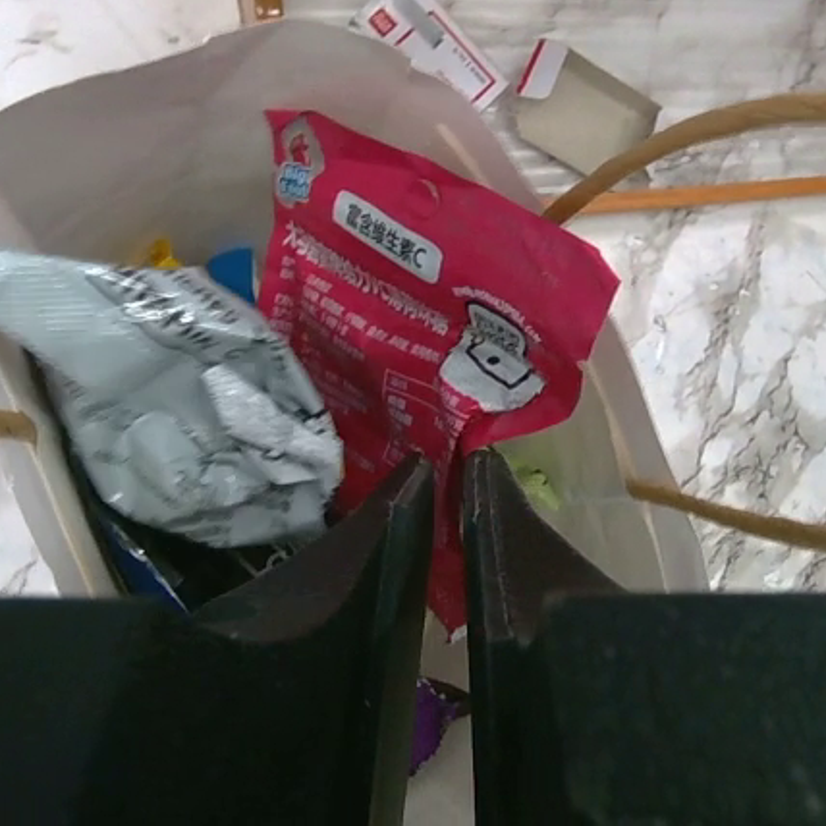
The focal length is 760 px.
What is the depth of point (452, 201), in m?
0.145
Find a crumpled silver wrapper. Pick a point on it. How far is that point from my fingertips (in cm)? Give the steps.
Where the fingertips would meet: pixel (448, 467), depth ≈ 14.9 cm
Crumpled silver wrapper: pixel (170, 404), depth ≈ 13.1 cm
Forward = object depth - fingertip depth = 13.1 - 14.9 = -1.8 cm
Right of the fingertips ≈ -4.8 cm
Down from the fingertips ≈ -1.3 cm
Distance = √(forward² + right² + down²) = √((-1.8)² + (-4.8)² + (-1.3)²) = 5.3 cm
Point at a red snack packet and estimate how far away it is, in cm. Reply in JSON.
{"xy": [423, 307], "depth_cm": 15.7}
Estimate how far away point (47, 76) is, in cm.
31.2
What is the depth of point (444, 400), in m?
0.154
